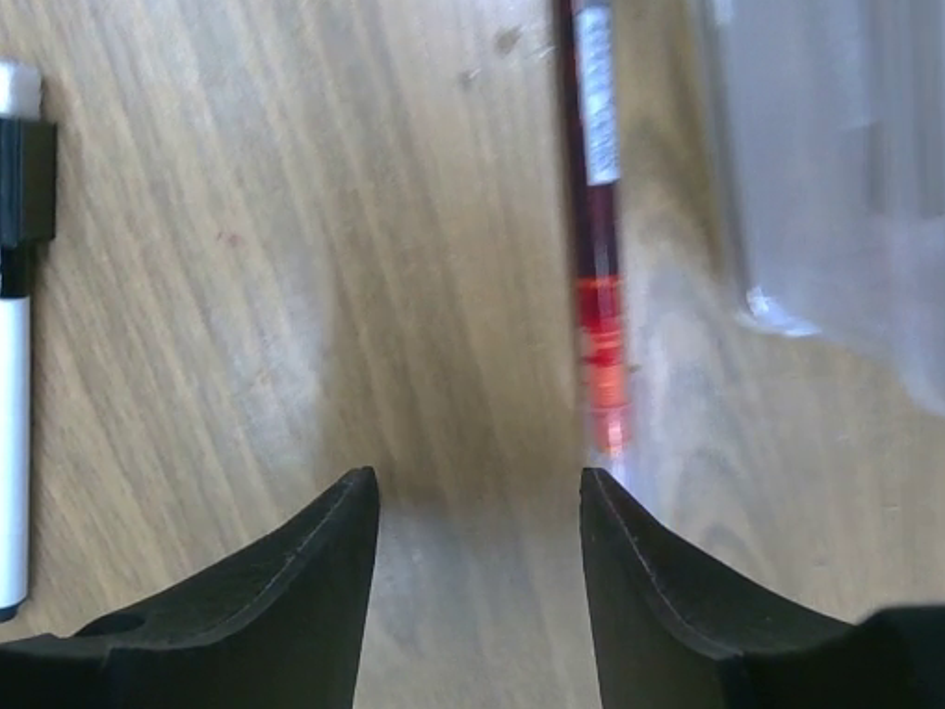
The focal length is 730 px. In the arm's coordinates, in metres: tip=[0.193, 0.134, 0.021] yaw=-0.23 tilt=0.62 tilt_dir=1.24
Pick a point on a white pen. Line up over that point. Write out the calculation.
White pen: pixel (4, 149)
Going straight down, the gripper lands at: (474, 467)
Error right in the picture ≈ -0.080 m
Error up in the picture ≈ 0.066 m
Picture right, in the arm's axes = (cos(yaw), sin(yaw)) = (cos(-0.23), sin(-0.23)) = (0.974, -0.228)
Picture up, in the arm's axes = (-sin(yaw), cos(yaw)) = (0.228, 0.974)
Move = error right * picture right + error up * picture up = -0.080 * (0.974, -0.228) + 0.066 * (0.228, 0.974) = (-0.063, 0.083) m
Target = tip + move = (0.193, 0.134) + (-0.063, 0.083) = (0.130, 0.217) m
Distance to move = sqrt((-0.063)^2 + 0.083^2) = 0.104 m
Lined up before the move (within 0.02 m)? 0.104 >= 0.02, so no
